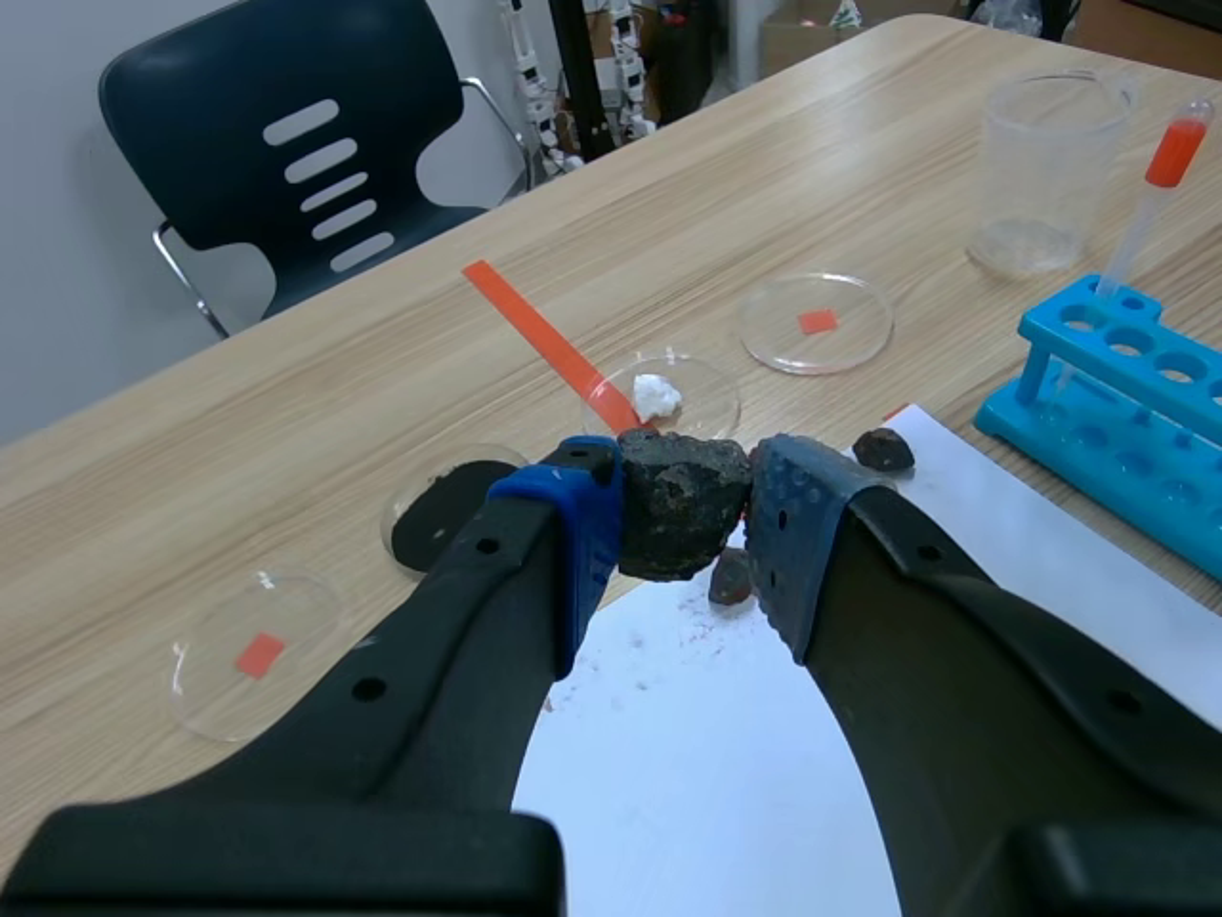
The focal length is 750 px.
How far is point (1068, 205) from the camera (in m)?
0.41
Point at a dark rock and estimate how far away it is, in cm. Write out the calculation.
Position in the image: (684, 486)
Edge pixels: (685, 436), (685, 577)
Size in pixels = 577 - 436 = 141 px
Real size ≈ 2.8 cm
Distance = focal length · real size / size in pixels = 750 · 2.8 / 141 = 14.9 cm
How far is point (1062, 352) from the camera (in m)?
0.32
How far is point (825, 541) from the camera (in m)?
0.12
